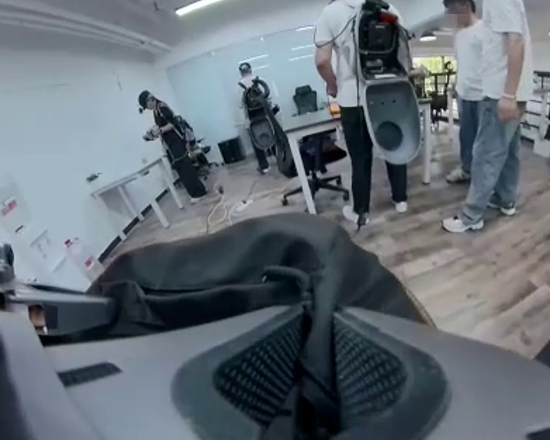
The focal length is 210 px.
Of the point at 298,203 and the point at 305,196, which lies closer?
the point at 305,196

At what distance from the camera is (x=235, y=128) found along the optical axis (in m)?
4.581

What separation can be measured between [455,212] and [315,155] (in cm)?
116.8

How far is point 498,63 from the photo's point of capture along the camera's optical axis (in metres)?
0.502

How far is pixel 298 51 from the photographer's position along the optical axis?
143.22 inches

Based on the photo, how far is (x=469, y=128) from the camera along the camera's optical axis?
1.103 m

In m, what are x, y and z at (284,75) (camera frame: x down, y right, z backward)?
(-3.060, 0.099, -3.931)

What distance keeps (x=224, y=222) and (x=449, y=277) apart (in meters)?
1.973

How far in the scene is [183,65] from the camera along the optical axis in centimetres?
386.6

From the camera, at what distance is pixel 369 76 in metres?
0.856

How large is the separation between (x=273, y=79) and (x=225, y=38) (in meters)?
1.349

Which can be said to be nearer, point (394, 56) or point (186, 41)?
point (394, 56)

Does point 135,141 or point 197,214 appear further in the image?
point 135,141

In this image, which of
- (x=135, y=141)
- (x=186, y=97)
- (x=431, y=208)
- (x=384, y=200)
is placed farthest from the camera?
(x=186, y=97)

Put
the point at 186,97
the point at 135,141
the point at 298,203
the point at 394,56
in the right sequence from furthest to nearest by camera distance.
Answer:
1. the point at 186,97
2. the point at 135,141
3. the point at 298,203
4. the point at 394,56

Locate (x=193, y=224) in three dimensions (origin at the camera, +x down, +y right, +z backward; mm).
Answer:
(54, -926, -2411)

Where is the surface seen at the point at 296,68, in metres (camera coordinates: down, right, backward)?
(-3.200, 0.326, -3.833)

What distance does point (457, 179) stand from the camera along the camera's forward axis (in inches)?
55.80

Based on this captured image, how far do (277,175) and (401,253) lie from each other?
83.39 inches

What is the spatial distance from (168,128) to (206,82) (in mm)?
2393

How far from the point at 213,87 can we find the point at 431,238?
484.5 cm

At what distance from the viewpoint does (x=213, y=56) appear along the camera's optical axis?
3.767 m

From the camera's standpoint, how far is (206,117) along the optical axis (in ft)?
14.642
